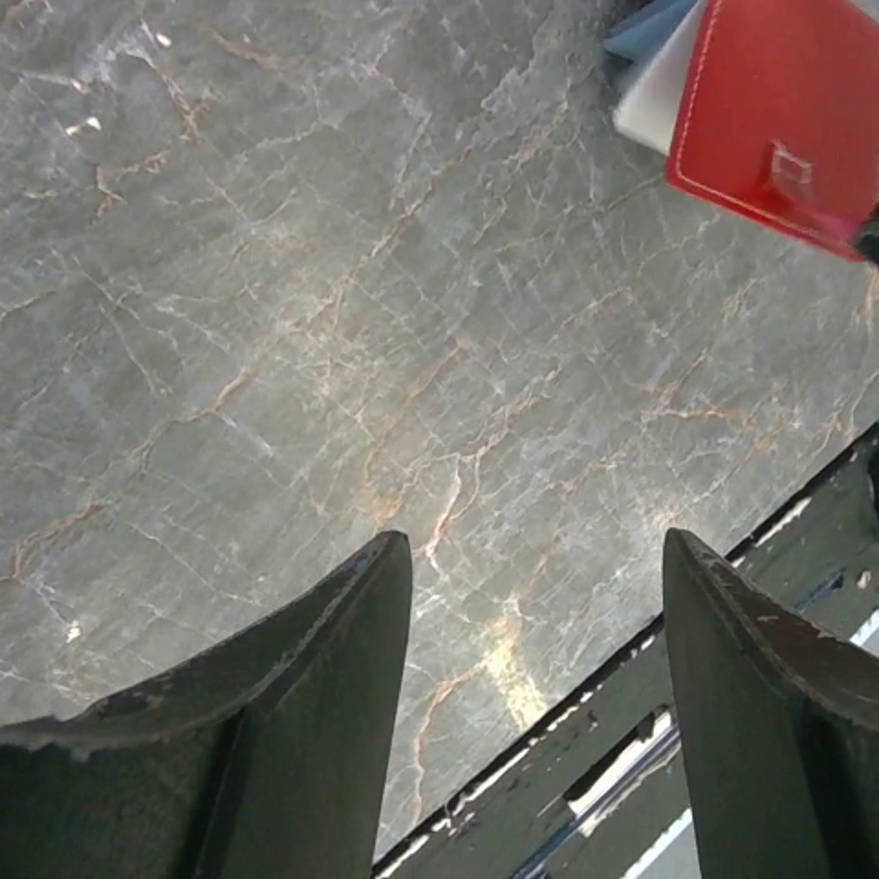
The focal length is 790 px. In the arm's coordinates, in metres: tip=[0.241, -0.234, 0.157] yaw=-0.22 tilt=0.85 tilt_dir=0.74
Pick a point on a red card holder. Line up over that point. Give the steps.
Red card holder: pixel (797, 74)
Where the gripper would land: (299, 419)
Error right in the image ~ 0.159 m
Error up in the image ~ 0.114 m
Image right, in the arm's axes = (cos(yaw), sin(yaw)) = (cos(-0.22), sin(-0.22)) = (0.976, -0.218)
Image up, in the arm's axes = (-sin(yaw), cos(yaw)) = (0.218, 0.976)
Move = error right * image right + error up * image up = 0.159 * (0.976, -0.218) + 0.114 * (0.218, 0.976) = (0.180, 0.077) m
New position = tip + move = (0.241, -0.234) + (0.180, 0.077) = (0.421, -0.157) m
Length of the move = sqrt(0.180**2 + 0.077**2) = 0.196 m
Lined up already (within 0.02 m)? 0.196 >= 0.02, so no
